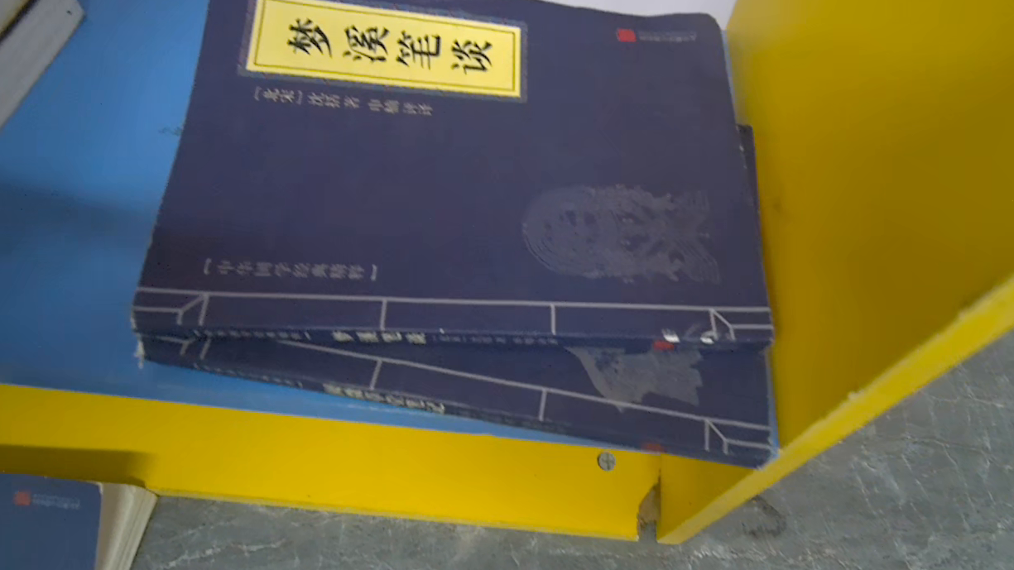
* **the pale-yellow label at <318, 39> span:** 4 in.
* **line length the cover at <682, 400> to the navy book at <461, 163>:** 4 in.
